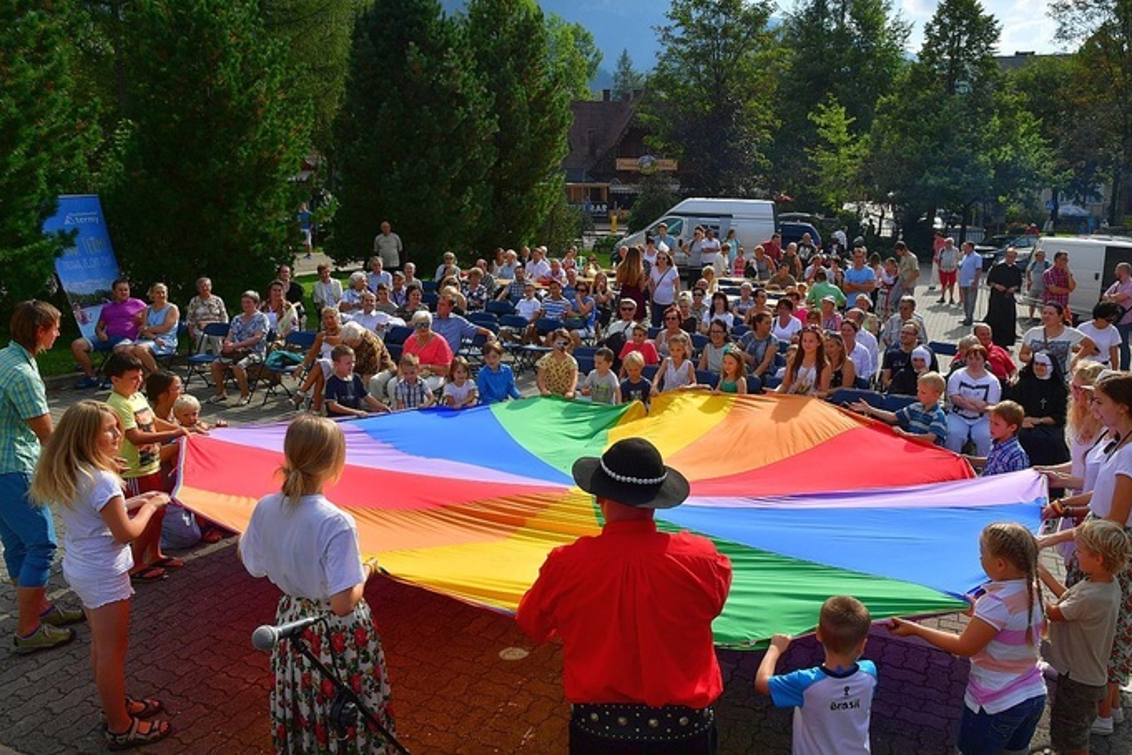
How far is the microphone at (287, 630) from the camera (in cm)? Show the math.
Edge pixels: (259, 651), (324, 613)
Real span across the view ≈ 22.4 cm
Span in the image = sqrt((324 - 259)^2 + (651 - 613)^2) = 75 px
Focal length ≈ 890 px
Distance = focal length * real span / span in the image = 890 * 22.4 / 75 = 265.8 cm
